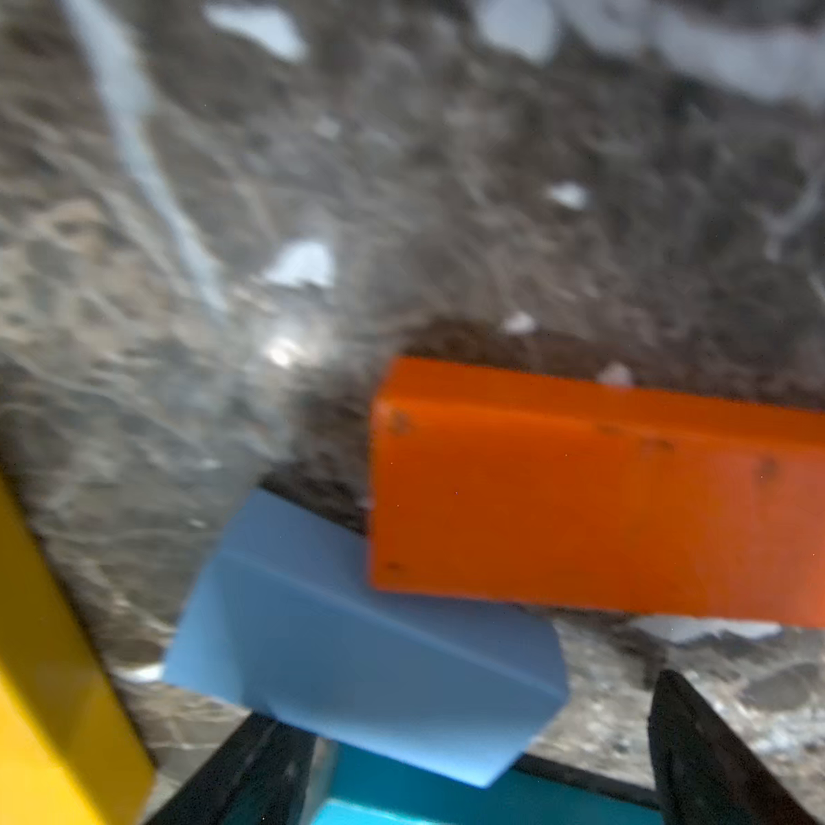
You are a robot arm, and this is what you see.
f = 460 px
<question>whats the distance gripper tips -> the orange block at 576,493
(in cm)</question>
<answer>5.7 cm</answer>
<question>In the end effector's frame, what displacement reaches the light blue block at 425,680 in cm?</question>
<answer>0.9 cm to the left, 2.3 cm up, 1.6 cm back</answer>
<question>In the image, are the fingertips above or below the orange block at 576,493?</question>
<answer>below</answer>
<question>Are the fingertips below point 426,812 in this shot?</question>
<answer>no</answer>
